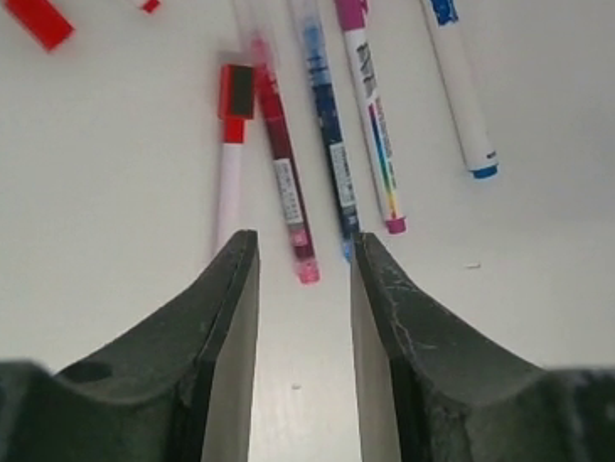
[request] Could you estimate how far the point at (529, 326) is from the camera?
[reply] 372 mm.
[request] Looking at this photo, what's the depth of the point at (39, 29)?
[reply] 240 mm or so.
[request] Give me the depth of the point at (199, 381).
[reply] It's roughly 75 mm from the lens.
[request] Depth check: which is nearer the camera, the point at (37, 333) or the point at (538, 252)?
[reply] That's the point at (37, 333).
